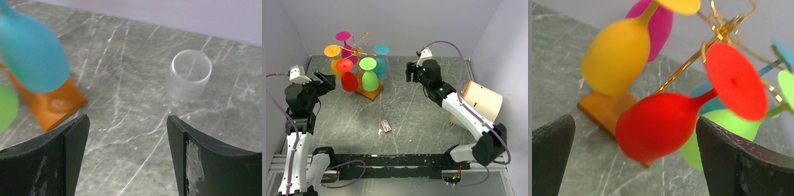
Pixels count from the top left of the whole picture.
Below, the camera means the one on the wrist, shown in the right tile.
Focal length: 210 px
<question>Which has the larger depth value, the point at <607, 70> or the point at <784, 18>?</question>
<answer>point at <784, 18></answer>
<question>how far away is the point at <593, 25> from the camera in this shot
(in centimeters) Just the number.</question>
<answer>59.8</answer>
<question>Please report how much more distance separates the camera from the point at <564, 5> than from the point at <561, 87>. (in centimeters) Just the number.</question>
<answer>9.1</answer>
